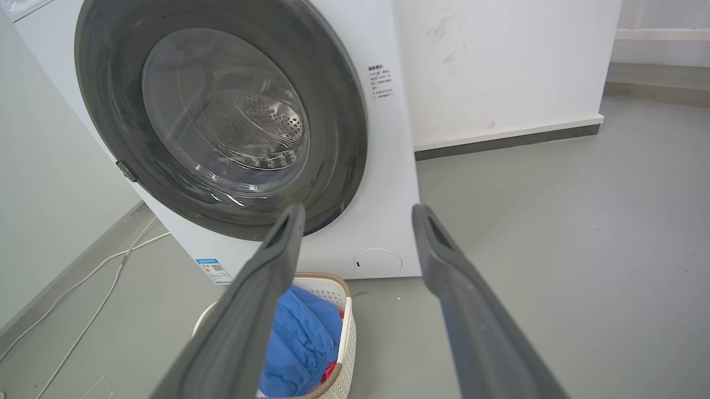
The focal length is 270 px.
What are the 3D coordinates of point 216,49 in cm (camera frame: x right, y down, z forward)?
(-21.1, -22.5, 42.1)

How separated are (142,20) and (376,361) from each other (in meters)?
0.709

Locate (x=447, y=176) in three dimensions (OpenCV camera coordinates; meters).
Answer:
(0.348, -0.068, 1.004)

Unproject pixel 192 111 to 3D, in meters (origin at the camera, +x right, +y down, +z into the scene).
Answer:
(-0.301, -0.157, 0.512)

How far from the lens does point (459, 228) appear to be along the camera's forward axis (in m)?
0.795

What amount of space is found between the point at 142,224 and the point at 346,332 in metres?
1.299

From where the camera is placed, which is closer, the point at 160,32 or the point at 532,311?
the point at 160,32

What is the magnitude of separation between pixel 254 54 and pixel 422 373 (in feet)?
2.095

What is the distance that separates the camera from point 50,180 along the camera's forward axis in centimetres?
96.8

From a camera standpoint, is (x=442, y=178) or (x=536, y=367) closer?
(x=536, y=367)

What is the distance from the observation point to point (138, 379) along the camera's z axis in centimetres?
65.2

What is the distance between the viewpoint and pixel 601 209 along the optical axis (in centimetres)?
72.2

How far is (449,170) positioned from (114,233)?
1501 mm

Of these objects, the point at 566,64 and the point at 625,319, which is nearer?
the point at 625,319

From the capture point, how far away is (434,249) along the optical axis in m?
0.087

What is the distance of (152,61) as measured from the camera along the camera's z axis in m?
0.437

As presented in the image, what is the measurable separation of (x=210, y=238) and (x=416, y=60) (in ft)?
2.729

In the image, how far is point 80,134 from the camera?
1063 mm

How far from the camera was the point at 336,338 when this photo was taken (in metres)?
0.523

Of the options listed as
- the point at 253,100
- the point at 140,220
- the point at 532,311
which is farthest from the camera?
the point at 140,220

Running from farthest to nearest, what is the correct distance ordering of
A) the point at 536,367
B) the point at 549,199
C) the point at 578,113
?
the point at 578,113, the point at 549,199, the point at 536,367

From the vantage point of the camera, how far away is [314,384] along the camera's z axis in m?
0.507

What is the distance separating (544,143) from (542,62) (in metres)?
0.298
